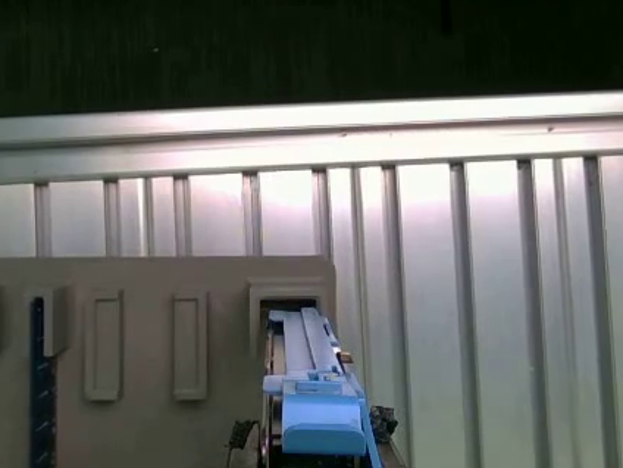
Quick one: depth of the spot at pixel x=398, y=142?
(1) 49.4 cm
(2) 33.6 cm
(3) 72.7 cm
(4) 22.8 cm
2
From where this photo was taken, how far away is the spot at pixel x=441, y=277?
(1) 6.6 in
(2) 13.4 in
2
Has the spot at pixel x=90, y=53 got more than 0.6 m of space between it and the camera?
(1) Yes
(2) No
1
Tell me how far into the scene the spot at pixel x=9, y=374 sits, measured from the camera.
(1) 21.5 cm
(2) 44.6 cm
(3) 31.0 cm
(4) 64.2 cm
3
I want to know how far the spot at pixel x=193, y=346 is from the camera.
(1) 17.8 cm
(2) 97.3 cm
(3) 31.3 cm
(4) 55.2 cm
3
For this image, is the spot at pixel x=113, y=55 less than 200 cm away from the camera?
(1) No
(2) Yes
2
